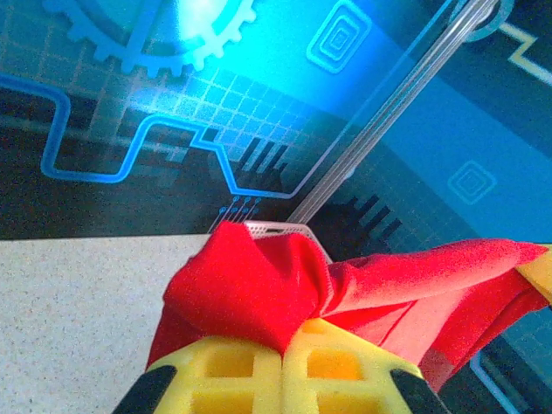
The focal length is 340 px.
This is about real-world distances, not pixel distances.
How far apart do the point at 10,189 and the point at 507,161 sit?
88.5cm

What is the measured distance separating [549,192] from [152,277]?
2.561ft

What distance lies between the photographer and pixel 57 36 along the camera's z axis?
1.296ft

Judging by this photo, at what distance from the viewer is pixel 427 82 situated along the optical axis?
0.787 meters

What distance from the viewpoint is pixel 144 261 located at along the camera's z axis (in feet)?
2.258

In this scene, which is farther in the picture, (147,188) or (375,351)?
(147,188)

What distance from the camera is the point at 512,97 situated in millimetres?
676

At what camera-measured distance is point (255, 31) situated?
52.2cm

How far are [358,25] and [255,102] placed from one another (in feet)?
0.771

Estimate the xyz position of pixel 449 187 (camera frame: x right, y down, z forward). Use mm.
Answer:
(387, -44, 753)

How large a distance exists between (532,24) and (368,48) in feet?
1.055

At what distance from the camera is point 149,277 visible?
66.7 centimetres

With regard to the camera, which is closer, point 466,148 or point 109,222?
point 109,222

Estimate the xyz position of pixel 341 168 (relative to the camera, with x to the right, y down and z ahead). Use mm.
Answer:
(176, -105, 922)

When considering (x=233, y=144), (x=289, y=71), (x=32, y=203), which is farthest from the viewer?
(x=233, y=144)

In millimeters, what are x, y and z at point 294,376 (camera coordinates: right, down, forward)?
(3, 30, 61)

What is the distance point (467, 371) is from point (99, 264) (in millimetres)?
781

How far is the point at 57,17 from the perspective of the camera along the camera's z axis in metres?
0.381

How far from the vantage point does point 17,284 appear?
52.0cm

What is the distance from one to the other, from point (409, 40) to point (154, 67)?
0.533 metres

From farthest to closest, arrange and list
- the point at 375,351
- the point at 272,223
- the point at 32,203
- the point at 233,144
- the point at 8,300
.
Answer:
the point at 272,223 > the point at 233,144 > the point at 32,203 > the point at 8,300 > the point at 375,351

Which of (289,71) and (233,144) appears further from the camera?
(233,144)

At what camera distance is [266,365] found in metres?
0.064
